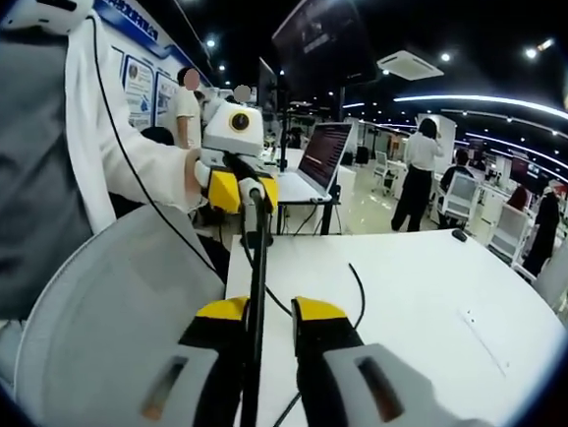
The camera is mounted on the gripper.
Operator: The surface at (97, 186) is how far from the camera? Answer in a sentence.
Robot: Relative to the camera, the surface at (97, 186) sits at a depth of 0.20 m.
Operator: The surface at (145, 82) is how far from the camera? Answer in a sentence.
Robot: Relative to the camera, the surface at (145, 82) sits at a depth of 1.59 m.
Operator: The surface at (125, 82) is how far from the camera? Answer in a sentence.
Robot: Relative to the camera, the surface at (125, 82) sits at a depth of 1.23 m.
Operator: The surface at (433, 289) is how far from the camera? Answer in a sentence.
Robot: Relative to the camera, the surface at (433, 289) sits at a depth of 0.45 m.
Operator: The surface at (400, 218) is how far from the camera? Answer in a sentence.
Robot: Relative to the camera, the surface at (400, 218) sits at a depth of 2.52 m.
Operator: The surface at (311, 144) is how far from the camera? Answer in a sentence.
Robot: Relative to the camera, the surface at (311, 144) sits at a depth of 0.85 m.
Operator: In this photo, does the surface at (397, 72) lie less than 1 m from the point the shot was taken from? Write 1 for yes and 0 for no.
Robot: 0
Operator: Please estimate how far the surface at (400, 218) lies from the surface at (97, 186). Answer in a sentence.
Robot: Measured in 3D, the distance from the surface at (400, 218) to the surface at (97, 186) is 2.98 m.
